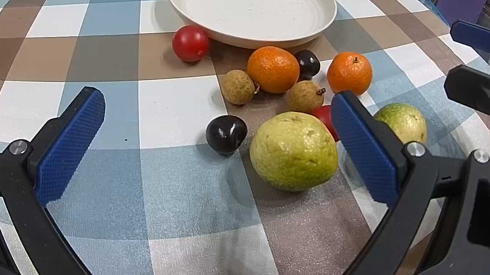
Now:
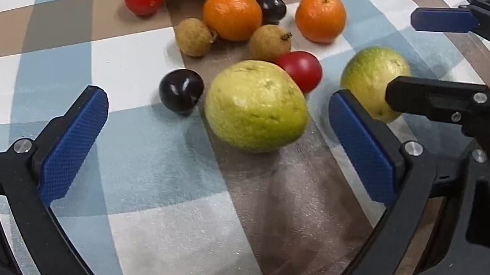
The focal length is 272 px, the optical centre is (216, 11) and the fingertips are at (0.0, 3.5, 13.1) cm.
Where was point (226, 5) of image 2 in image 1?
[270, 60]
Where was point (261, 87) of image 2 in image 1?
[304, 135]
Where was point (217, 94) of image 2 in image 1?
[265, 140]
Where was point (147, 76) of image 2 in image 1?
[192, 119]
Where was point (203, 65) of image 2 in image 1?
[244, 113]
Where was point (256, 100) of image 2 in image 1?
[299, 146]
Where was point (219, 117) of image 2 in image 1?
[265, 159]
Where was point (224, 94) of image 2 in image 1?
[271, 140]
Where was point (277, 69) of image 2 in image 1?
[315, 120]
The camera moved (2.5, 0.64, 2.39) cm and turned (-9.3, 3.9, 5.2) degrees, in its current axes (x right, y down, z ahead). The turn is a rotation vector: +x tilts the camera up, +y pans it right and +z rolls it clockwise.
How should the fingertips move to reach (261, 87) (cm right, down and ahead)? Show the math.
Match in image 1: (304, 135)
Lens distortion: too large to triangulate
Depth by eye ≈ 12.0 cm
Right of the camera = (x - centre x) * depth / focal length = (261 - 216) * 12.0 / 272 = 2.0 cm
Down from the camera = (y - centre y) * depth / focal length = (87 - 11) * 12.0 / 272 = 3.4 cm
From the fingertips = (right, down, depth) - fingertips = (2.0, 3.4, 12.0) - (0.0, 3.5, 13.1) = (2.0, -0.1, -1.1) cm
Is that point where the fingertips would close? maybe
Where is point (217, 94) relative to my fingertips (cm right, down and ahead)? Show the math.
Match in image 1: (265, 140)
Lens distortion: too large to triangulate
Depth by eye ≈ 12.7 cm
Right of the camera = (x - centre x) * depth / focal length = (217 - 216) * 12.7 / 272 = 0.0 cm
Down from the camera = (y - centre y) * depth / focal length = (94 - 11) * 12.7 / 272 = 3.9 cm
From the fingertips = (right, down, depth) - fingertips = (0.0, 3.9, 12.7) - (0.0, 3.5, 13.1) = (0.0, 0.4, -0.4) cm
Is that point where the fingertips would close? yes
